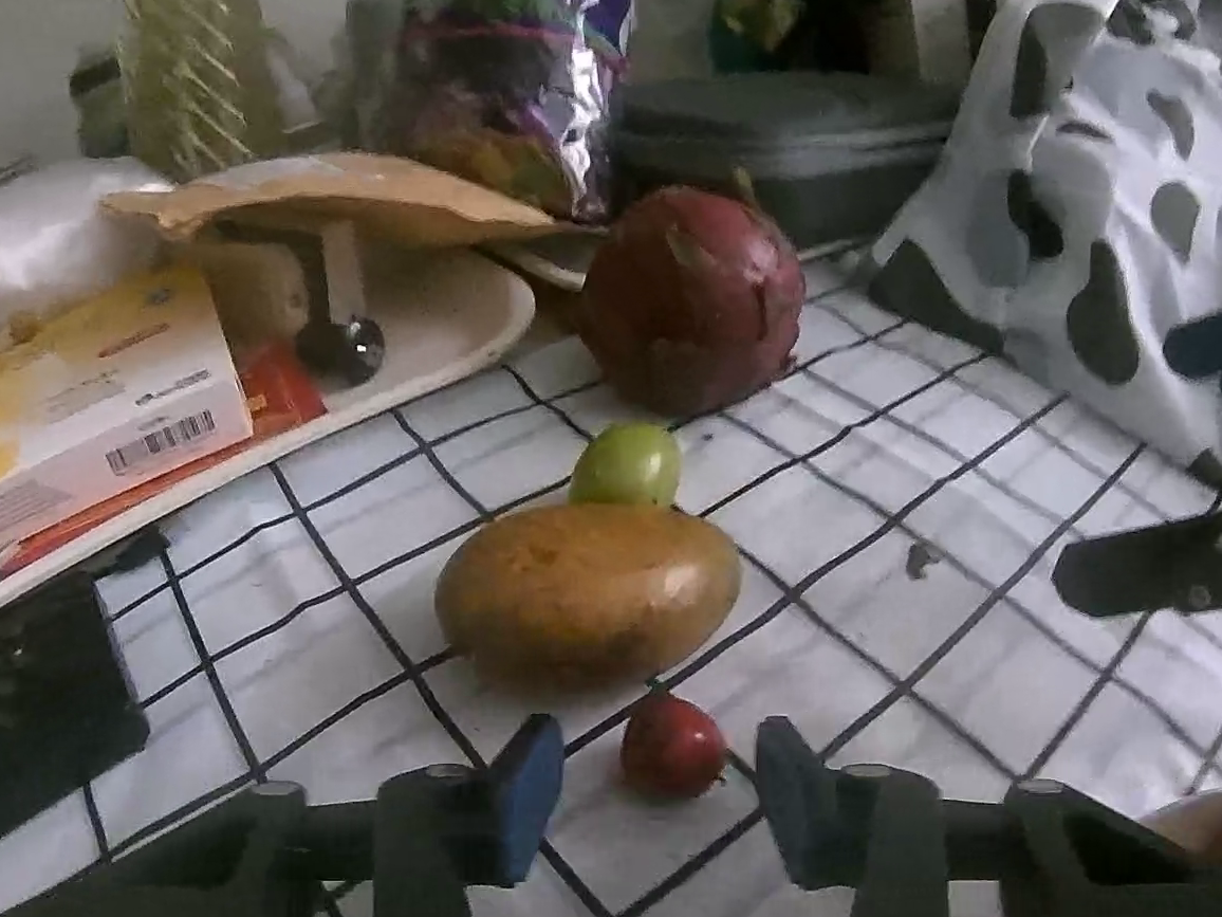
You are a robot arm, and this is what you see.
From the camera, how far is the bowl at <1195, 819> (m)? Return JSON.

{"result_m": 0.127}

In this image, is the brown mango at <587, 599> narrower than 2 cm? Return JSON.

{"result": false}

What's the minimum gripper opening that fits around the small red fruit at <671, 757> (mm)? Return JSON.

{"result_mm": 23}

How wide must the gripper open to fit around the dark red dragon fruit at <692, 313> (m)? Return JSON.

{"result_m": 0.074}

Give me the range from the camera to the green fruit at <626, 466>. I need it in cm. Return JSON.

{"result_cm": 21.3}

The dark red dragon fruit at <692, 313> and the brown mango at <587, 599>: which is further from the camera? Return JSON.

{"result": "dark red dragon fruit"}

